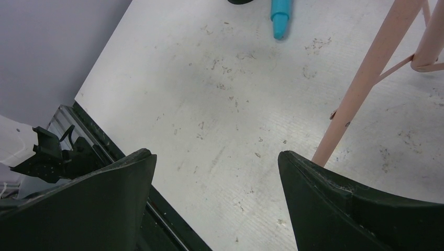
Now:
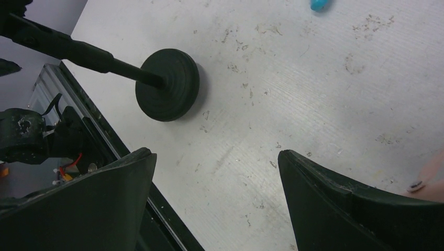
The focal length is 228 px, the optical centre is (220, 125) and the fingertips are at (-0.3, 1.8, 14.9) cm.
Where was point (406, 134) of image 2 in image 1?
[352, 114]
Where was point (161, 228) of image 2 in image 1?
[164, 231]
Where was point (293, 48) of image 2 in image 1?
[265, 66]
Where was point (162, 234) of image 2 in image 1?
[166, 236]
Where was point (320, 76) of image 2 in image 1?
[286, 83]
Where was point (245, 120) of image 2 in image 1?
[233, 124]
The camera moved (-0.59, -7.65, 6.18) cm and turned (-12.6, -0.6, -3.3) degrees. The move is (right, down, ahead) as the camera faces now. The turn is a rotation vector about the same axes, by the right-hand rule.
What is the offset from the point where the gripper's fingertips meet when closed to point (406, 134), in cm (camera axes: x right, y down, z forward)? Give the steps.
In image 1: (352, 114)
Lens distortion: small
Without the rotation = (352, 114) rotated by (12.6, 0.6, 3.3) degrees = (361, 70)
Shift in y = 70 − 134 = -64 px
Pixels from centre = 70 − 125 = -55 px
Depth = (focal length × move down − pixels from centre × move ahead) / shift = (228 × (-7.65) − (-55) × 6.18) / (-64) = (-1744.2 − (-339.9)) / (-64) = -1404.3 / (-64) = 21.9 cm
Right of the camera ≈ 18.2 cm
Down from the camera ≈ 0.9 cm
Offset = (right, down, depth) − fingertips = (18.2, 0.9, 21.9) − (-0.3, 1.8, 14.9) = (18.5, -0.9, 7.0) cm
Would closing now pinch that exact spot? no
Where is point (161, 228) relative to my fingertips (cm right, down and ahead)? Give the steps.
In image 1: (164, 231)
Lens distortion: small
Without the rotation = (164, 231) rotated by (12.6, 0.6, 3.3) degrees = (166, 172)
Shift in y = 172 − 228 = -56 px
Pixels from centre = 172 − 125 = 47 px
Depth = (focal length × move down − pixels from centre × move ahead) / shift = (228 × (-7.65) − 47 × 6.18) / (-56) = (-1744.2 − 290.46) / (-56) = -2034.66 / (-56) = 36.3 cm
Right of the camera ≈ -9.5 cm
Down from the camera ≈ 16.6 cm
Offset = (right, down, depth) − fingertips = (-9.5, 16.6, 36.3) − (-0.3, 1.8, 14.9) = (-9.2, 14.8, 21.4) cm
Would closing now pinch that exact spot? no
